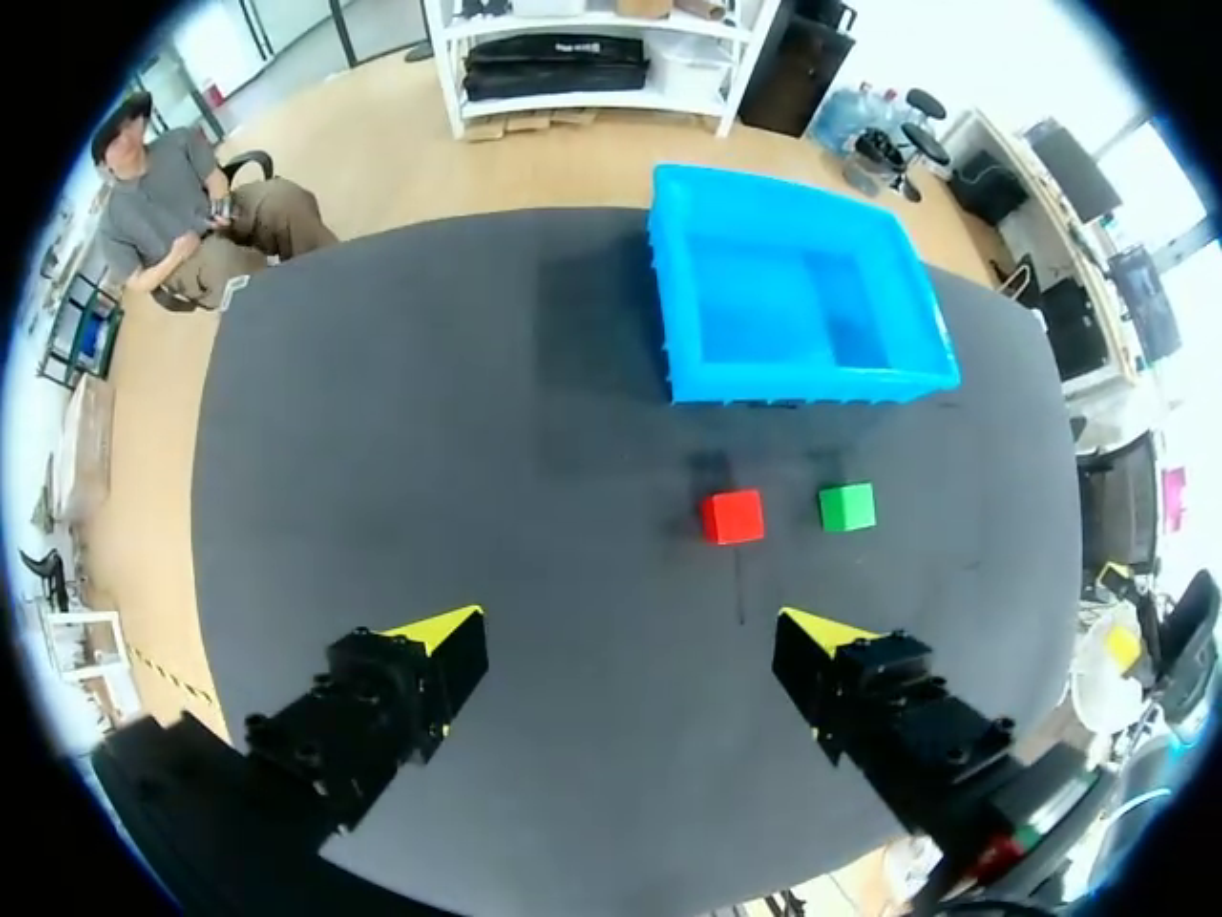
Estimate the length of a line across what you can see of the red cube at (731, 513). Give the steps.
True span ≈ 3.2 cm
Edge pixels: (729, 492), (736, 545)
Span in pixels = sqrt((736 - 729)^2 + (545 - 492)^2) = 53 px
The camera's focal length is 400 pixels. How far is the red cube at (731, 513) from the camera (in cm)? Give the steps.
Distance from the camera = focal length * true span / span in pixels = 400 * 3.2 / 53 = 24.2 cm
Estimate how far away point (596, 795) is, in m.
0.22
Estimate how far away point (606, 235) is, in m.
0.29
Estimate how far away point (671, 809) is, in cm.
22.0
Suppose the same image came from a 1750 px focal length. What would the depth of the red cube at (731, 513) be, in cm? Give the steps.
Distance from the camera = focal length * true span / span in pixels = 1750 * 3.2 / 53 = 105.7 cm
